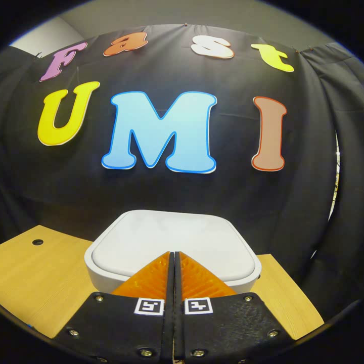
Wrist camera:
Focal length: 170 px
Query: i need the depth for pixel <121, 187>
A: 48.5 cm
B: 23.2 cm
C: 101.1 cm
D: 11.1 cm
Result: A
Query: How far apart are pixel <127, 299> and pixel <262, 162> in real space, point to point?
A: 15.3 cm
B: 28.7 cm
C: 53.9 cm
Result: C
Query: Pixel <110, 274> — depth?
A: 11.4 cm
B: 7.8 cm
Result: A
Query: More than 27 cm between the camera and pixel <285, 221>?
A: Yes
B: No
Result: A
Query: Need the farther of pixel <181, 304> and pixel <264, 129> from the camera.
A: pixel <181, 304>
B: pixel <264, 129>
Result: B
